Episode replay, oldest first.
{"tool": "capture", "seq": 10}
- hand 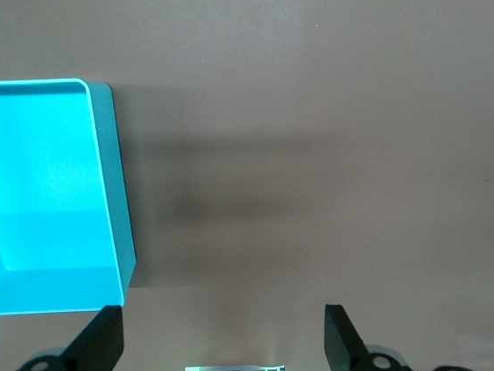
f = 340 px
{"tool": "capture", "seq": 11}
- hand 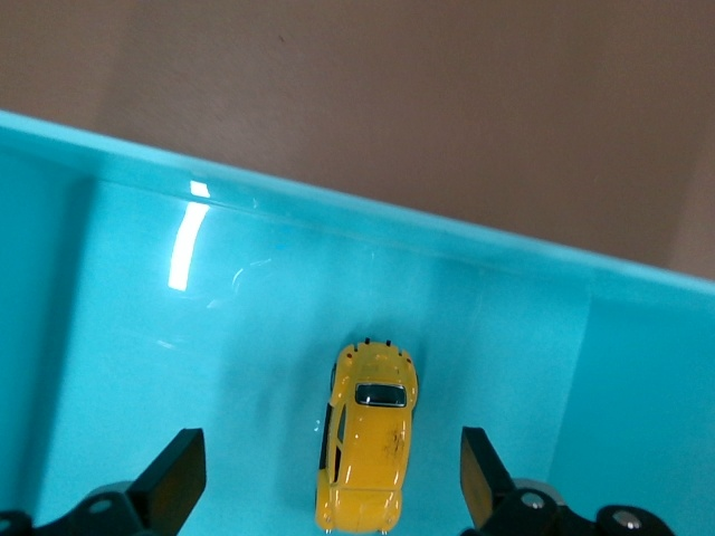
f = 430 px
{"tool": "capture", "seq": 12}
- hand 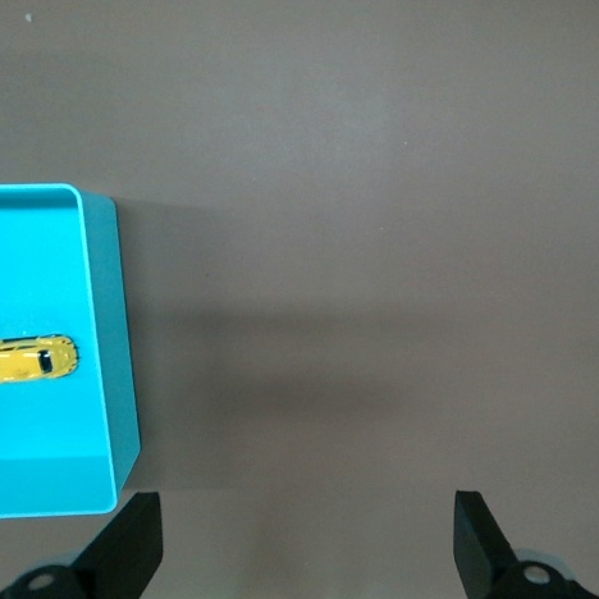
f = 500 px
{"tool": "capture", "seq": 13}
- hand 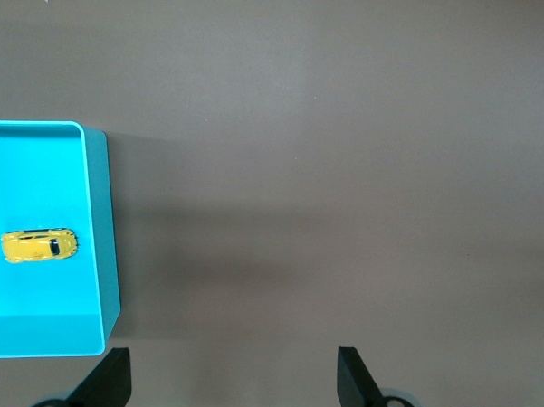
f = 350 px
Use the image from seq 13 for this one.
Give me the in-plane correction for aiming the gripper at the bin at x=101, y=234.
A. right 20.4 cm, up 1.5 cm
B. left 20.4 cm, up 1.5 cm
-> B
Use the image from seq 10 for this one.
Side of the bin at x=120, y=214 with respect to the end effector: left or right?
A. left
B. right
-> A
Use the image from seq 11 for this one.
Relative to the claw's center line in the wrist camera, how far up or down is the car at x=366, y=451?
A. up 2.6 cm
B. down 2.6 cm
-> B
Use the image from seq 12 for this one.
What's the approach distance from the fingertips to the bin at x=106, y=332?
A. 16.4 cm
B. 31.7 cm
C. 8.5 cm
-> B
